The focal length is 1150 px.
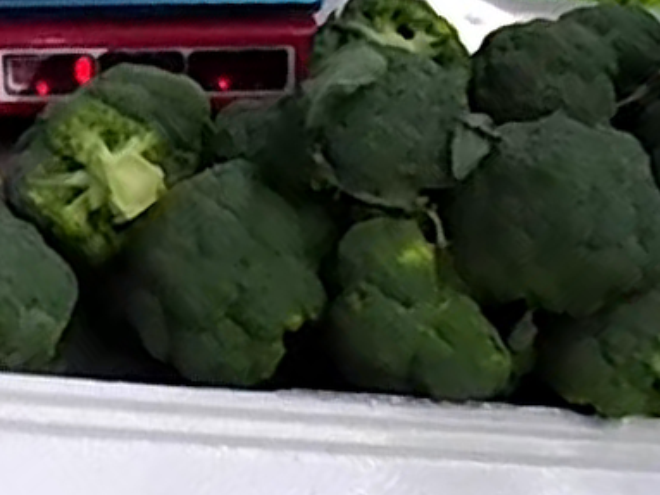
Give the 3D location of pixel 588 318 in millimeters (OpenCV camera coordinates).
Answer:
(154, 42, 695)

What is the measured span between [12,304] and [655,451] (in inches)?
15.37

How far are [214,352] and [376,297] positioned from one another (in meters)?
0.106

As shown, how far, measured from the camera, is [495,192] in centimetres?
67.8

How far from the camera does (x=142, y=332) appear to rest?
2.377 feet

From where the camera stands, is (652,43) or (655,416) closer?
(655,416)

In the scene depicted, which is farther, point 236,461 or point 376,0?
point 376,0

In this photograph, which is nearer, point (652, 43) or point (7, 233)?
point (7, 233)

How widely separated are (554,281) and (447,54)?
18.8 centimetres

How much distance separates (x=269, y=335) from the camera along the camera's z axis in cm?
70.4

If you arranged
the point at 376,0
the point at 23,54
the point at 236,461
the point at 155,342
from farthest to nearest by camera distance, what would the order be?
the point at 23,54 → the point at 376,0 → the point at 155,342 → the point at 236,461

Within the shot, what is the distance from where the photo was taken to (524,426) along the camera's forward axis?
2.229 ft

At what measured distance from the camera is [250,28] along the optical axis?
97.7 cm

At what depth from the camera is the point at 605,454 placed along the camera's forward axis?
0.680 m

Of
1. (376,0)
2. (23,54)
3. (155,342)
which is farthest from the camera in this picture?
(23,54)

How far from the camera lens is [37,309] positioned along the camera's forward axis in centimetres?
69.0

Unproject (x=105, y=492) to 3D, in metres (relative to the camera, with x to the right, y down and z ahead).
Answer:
(-0.120, 0.132, 0.613)

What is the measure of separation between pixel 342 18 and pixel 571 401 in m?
0.305

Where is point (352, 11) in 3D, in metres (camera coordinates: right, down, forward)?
(0.016, -0.166, 0.807)

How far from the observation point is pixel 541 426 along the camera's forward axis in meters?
0.682

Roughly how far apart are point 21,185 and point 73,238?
0.155 feet

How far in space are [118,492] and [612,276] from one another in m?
0.307

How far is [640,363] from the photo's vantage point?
2.275ft
